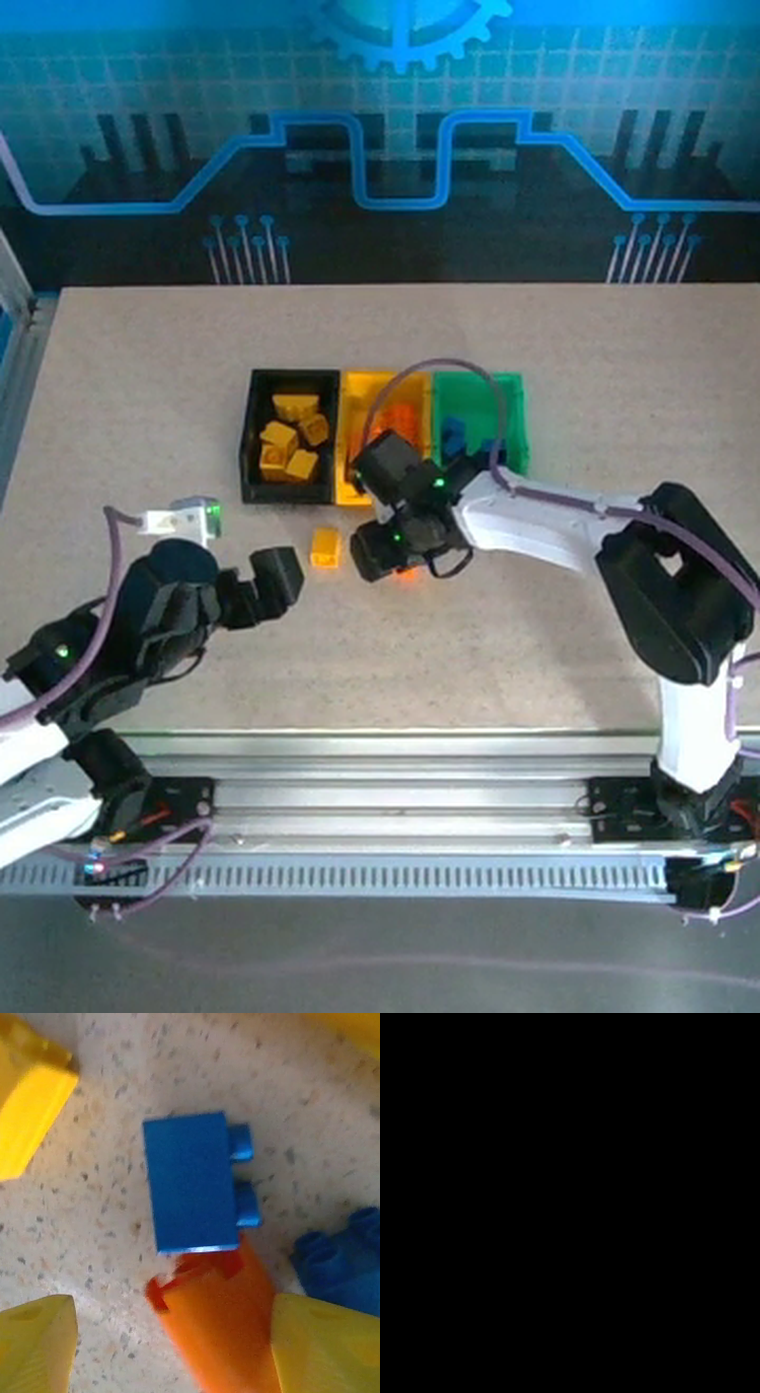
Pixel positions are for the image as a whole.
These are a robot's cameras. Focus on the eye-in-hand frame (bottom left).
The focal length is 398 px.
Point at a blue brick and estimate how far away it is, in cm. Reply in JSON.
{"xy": [190, 1183], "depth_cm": 9.0}
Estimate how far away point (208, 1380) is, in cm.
9.4
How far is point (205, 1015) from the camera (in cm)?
11.7
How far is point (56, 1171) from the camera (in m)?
0.13
